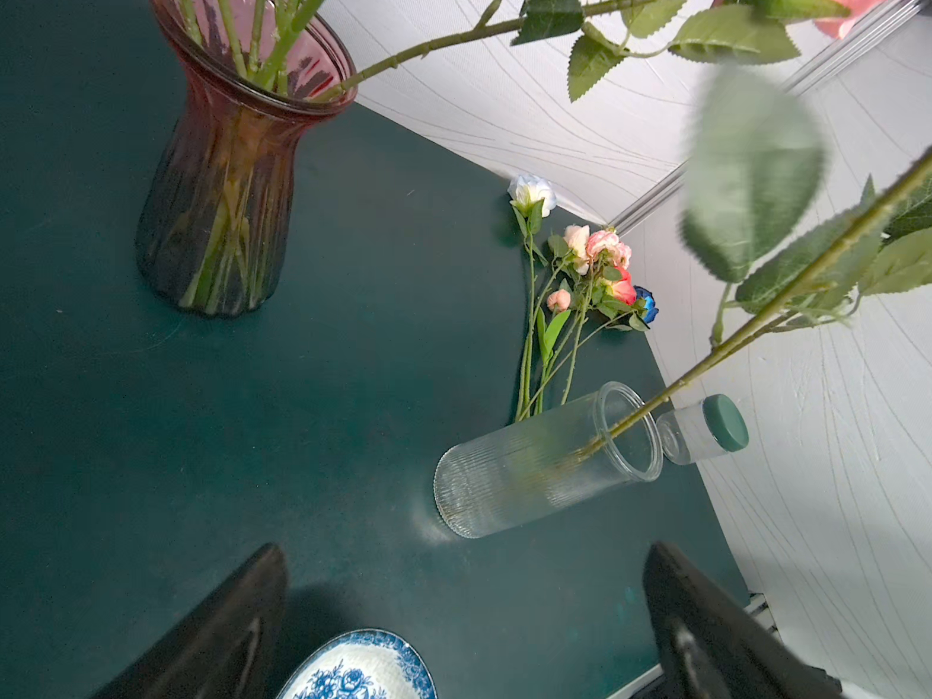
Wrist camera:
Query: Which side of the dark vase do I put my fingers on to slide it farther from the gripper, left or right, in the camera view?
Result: right
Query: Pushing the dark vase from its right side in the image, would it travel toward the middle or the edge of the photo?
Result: the edge
